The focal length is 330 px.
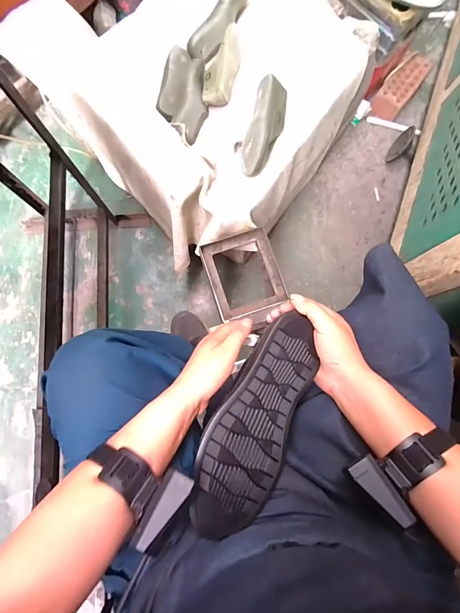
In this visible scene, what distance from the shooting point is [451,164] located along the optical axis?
842 mm

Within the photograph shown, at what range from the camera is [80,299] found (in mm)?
1164

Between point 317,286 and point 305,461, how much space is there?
2.627 feet

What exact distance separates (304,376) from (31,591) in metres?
0.315

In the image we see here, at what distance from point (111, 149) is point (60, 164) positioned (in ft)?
0.771

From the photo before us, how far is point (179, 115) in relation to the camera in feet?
3.198

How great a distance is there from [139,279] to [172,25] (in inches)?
40.91

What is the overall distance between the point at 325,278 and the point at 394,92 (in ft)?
2.472

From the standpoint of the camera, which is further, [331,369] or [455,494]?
[331,369]

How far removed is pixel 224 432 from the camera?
1.191 feet

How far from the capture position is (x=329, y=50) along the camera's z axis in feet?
3.207

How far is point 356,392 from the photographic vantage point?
37.5cm

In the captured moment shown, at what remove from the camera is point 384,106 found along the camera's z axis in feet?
4.057

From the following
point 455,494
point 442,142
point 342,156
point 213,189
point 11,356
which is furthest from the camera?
point 342,156

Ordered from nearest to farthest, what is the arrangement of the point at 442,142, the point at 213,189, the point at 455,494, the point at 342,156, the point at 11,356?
the point at 455,494
the point at 213,189
the point at 442,142
the point at 11,356
the point at 342,156

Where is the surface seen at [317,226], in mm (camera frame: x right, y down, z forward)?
(319, -295, 1204)

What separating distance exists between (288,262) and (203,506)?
36.47 inches

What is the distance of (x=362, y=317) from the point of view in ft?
1.385

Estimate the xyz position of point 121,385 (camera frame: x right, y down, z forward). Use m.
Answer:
(-0.122, 0.089, 0.370)

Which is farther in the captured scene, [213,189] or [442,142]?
[442,142]

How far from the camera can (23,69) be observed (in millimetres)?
1089

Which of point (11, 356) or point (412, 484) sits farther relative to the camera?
point (11, 356)

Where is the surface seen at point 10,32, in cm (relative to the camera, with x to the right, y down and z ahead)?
(-68.8, -86.0, 102.8)
